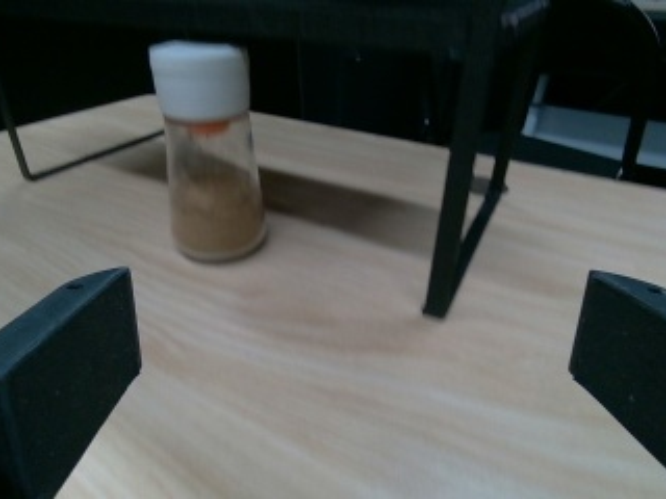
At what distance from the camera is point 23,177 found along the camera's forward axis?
1.605 feet

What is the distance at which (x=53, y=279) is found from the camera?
13.10 inches

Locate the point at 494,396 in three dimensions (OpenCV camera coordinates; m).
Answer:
(0.091, 0.083, 0.260)

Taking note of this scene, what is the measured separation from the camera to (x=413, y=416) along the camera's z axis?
9.67 inches

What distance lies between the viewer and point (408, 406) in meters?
0.252

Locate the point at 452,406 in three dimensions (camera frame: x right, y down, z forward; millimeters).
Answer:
(66, 87, 253)

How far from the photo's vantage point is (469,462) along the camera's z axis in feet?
0.736

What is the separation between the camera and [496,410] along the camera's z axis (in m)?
0.252

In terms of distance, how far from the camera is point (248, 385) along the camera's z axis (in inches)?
10.15

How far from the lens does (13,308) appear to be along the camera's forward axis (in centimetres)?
30.2

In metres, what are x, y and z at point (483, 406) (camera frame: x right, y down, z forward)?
(0.083, 0.087, 0.254)

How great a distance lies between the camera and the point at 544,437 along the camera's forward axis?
238 mm
